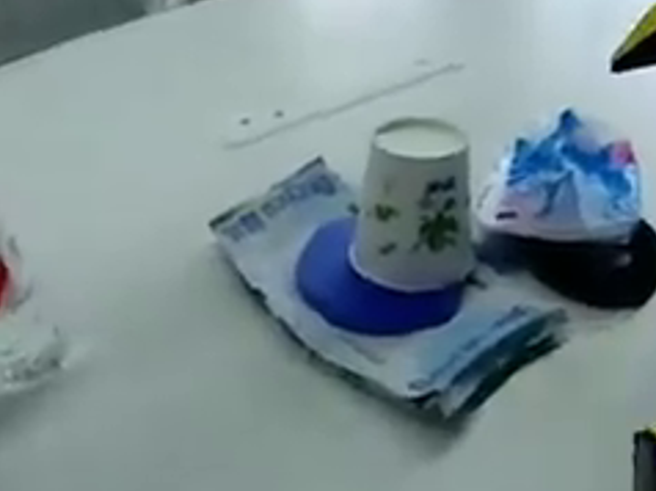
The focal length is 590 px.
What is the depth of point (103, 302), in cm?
36.6
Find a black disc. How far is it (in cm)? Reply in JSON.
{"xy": [607, 271], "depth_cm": 31.5}
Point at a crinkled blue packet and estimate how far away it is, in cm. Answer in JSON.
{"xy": [566, 180], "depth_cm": 30.8}
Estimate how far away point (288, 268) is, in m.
0.36
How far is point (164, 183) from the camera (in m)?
0.49
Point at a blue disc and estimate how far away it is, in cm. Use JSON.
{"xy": [340, 296], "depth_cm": 33.1}
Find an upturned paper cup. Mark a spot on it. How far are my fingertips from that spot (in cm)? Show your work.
Where the fingertips would meet: pixel (280, 421), depth: about 12.4 cm
Upturned paper cup: pixel (414, 208), depth: about 29.8 cm
Ahead = object depth - fingertip depth = 29.8 - 12.4 = 17.4 cm
Right of the fingertips: about 6.6 cm
Down from the fingertips: about -4.4 cm
Distance = sqrt(ahead^2 + right^2 + down^2) = sqrt(17.4^2 + 6.6^2 + (-4.4)^2) = 19.1 cm
